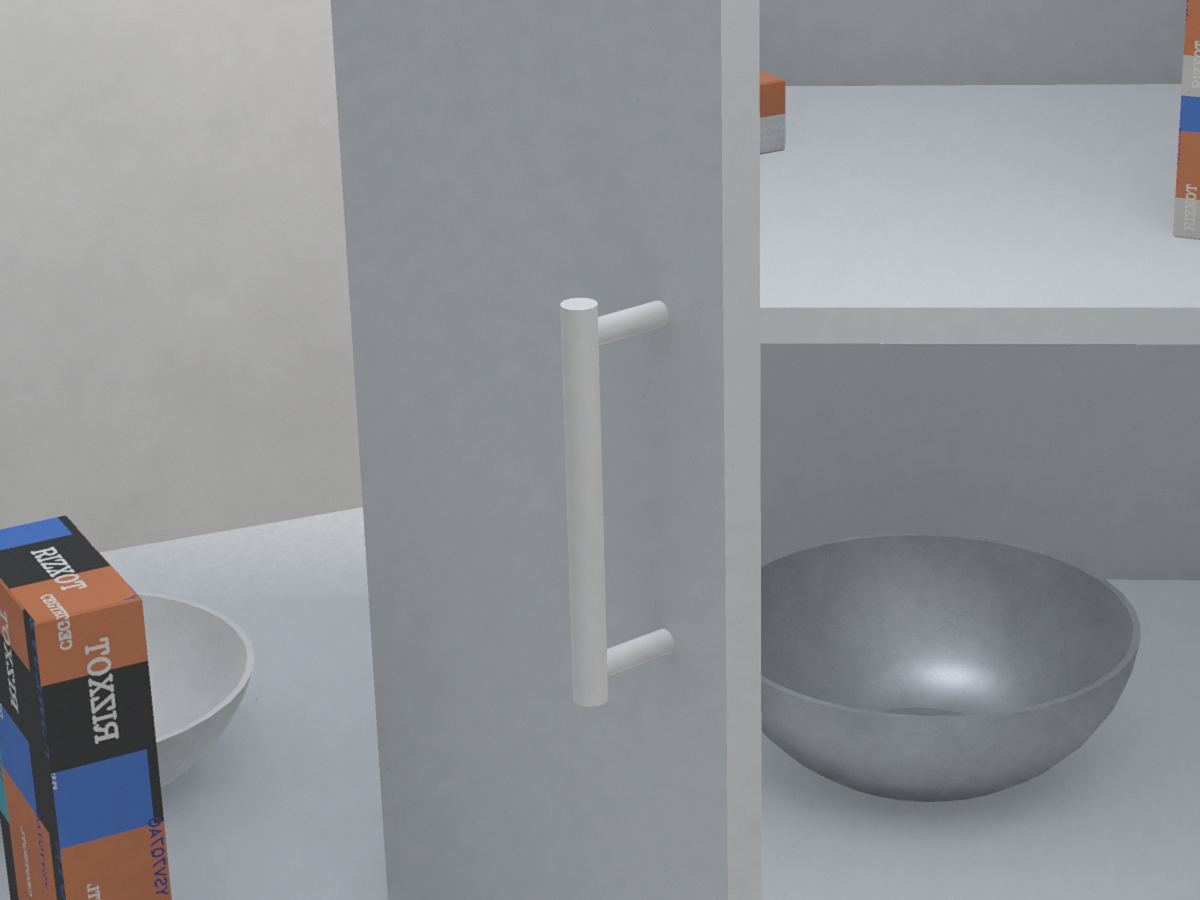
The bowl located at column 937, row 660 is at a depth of 47.0 in.
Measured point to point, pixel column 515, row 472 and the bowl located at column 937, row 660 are 14.5 in apart.
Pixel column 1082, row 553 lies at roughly 51.1 in from the camera.
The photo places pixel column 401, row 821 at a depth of 39.6 in.
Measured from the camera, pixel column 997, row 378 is 49.9 in away.
